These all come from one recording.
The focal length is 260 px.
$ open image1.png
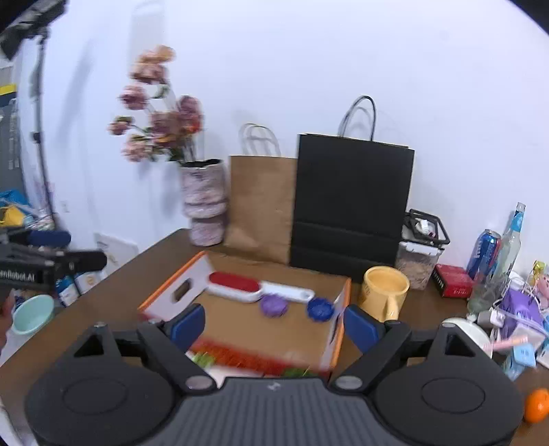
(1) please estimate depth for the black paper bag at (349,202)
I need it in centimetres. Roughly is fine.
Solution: 52 cm.
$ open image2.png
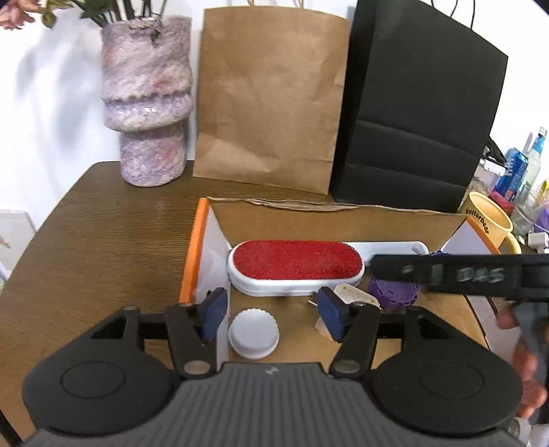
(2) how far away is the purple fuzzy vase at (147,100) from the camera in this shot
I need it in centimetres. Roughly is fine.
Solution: 25 cm.
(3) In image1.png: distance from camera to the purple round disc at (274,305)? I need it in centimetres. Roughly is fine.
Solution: 49 cm.
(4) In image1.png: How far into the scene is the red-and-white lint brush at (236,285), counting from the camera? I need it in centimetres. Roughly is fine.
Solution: 53 cm.
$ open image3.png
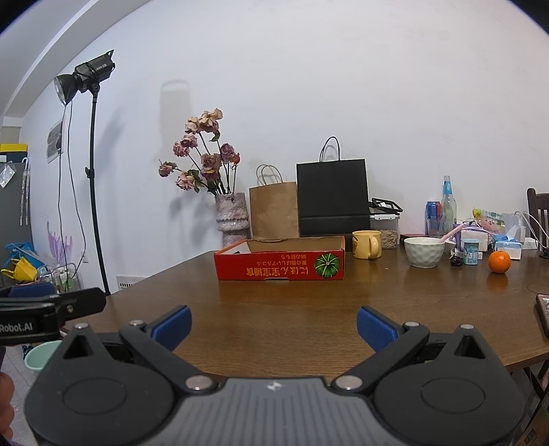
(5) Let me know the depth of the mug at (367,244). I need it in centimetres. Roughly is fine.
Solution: 73 cm.
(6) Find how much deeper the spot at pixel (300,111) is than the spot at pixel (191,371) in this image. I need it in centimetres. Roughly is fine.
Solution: 87 cm.
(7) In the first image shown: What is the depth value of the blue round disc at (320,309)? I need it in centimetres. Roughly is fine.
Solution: 48 cm.
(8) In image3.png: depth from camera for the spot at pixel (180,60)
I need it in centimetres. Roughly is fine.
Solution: 102 cm.
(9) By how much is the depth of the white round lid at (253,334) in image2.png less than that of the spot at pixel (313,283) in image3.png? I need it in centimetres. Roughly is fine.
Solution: 38 cm.
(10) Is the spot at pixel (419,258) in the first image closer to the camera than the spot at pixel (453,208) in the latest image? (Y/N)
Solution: Y.
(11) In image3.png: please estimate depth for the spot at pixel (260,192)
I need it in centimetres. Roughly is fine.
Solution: 100 cm.
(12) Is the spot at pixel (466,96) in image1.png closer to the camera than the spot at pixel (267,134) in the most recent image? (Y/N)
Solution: Y.
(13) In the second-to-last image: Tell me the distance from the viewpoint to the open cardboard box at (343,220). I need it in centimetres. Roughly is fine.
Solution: 25 cm.
